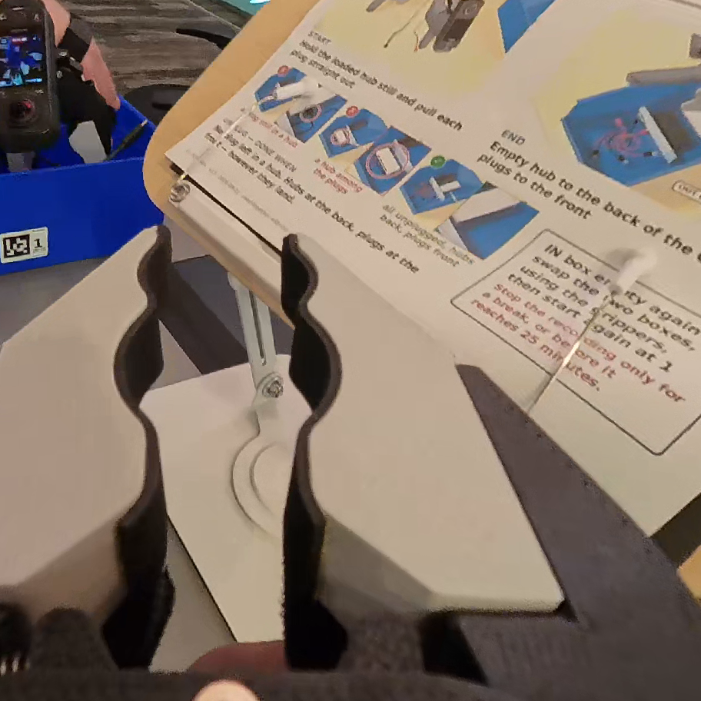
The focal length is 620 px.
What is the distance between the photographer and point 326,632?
0.277m

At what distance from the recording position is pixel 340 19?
1.099 feet

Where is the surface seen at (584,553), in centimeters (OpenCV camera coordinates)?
(2.4, 2.2, 7.6)

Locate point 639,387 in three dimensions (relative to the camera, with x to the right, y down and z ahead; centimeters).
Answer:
(8.7, 1.0, 22.2)

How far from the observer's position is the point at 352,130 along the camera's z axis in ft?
1.010

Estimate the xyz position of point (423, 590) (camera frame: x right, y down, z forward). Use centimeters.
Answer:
(0.6, 2.4, 6.9)

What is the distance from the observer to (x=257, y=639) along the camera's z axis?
0.327 m

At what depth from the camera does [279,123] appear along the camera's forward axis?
322mm

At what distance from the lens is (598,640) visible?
6.8 centimetres

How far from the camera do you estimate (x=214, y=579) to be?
1.124 ft

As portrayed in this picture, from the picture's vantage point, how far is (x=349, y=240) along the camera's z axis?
27.9 cm

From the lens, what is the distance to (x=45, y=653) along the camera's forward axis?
5.5 centimetres
